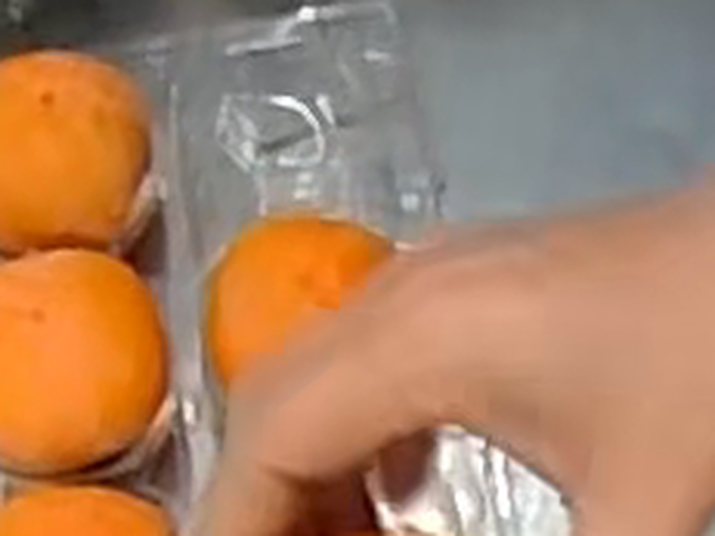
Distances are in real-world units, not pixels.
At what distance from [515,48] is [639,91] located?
38mm

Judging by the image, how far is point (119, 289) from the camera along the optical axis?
50.0 cm

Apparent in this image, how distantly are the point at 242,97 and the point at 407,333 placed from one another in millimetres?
218

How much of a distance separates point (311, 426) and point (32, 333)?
0.142m

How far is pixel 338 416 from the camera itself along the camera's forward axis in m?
0.363

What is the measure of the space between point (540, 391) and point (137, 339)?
16.3cm

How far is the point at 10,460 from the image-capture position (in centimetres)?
49.1

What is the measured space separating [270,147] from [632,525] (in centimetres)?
23.3

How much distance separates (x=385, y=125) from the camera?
0.565 m

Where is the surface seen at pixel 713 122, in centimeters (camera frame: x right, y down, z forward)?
(10.1, -4.1, 56.6)

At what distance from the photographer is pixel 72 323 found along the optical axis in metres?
0.489

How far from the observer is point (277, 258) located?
0.498 m

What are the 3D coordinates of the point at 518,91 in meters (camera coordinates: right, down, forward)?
(0.046, -0.050, 0.571)

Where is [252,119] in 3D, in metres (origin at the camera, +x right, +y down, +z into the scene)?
(-0.030, -0.042, 0.566)

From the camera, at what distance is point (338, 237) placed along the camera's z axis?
1.643ft

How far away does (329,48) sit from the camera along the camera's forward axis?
563mm

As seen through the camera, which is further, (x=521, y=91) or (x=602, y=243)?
(x=521, y=91)

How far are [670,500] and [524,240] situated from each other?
0.053m

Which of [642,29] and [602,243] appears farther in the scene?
[642,29]

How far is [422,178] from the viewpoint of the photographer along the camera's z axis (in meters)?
0.561
